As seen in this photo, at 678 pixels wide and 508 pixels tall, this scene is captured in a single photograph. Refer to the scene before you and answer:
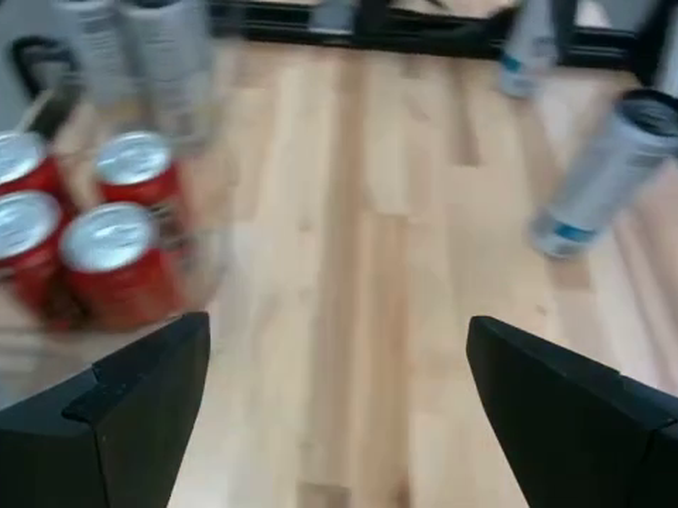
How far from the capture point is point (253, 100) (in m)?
0.561

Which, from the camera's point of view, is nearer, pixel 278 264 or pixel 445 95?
pixel 278 264

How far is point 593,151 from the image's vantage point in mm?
377

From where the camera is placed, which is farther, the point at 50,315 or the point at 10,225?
the point at 50,315

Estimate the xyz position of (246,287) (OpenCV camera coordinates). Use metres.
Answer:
(-0.085, 0.030, 0.412)

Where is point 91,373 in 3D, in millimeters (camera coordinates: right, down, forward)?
(-41, 20, 71)

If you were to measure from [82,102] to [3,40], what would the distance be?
2076 millimetres

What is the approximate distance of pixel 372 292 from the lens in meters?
0.422

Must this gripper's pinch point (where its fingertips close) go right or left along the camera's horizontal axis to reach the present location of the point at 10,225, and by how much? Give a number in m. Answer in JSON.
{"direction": "left", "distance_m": 0.212}

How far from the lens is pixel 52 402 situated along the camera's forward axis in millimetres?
61

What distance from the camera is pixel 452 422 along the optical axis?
0.364 meters

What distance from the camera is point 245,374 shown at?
367 millimetres

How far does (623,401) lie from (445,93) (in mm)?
585

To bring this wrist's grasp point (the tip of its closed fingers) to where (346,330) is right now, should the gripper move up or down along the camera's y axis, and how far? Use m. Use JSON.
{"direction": "down", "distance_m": 0.047}

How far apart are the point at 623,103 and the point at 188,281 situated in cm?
37.9

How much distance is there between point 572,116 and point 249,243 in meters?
0.439

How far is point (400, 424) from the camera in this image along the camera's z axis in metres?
0.358

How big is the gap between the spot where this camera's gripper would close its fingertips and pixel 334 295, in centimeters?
30.8

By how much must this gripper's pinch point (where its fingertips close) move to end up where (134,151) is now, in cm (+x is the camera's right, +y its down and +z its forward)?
(-14.9, -9.5, 21.2)

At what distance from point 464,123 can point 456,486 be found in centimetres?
40.6

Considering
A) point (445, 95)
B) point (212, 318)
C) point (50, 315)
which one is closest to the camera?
point (50, 315)

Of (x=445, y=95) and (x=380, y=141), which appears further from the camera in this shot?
(x=445, y=95)

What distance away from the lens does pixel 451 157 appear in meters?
0.534

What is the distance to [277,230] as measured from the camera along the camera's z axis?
452 mm

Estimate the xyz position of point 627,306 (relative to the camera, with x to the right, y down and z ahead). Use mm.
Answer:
(264, 49, 441)

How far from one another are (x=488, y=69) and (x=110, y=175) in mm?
526

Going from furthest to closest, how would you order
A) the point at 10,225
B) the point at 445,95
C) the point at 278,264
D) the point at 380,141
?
1. the point at 445,95
2. the point at 380,141
3. the point at 278,264
4. the point at 10,225
